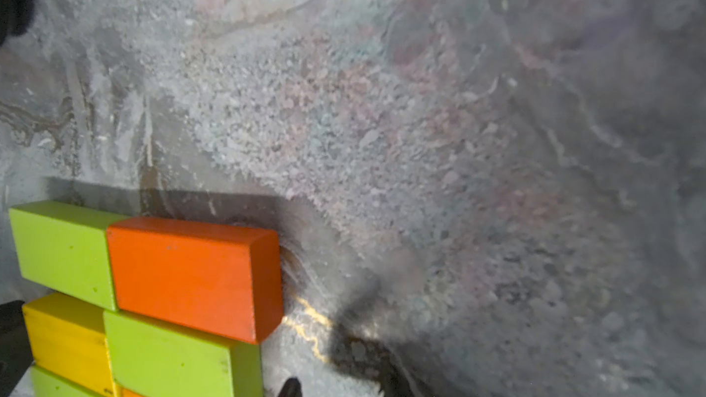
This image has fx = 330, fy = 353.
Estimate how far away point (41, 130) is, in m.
0.137
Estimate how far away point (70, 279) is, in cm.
12.3
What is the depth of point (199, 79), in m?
0.102
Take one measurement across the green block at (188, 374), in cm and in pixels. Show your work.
Real size ≈ 5.8 cm
Edge pixels: (109, 354), (262, 393)
Size in pixels = √((262 − 109)² + (393 − 354)²) = 158 px
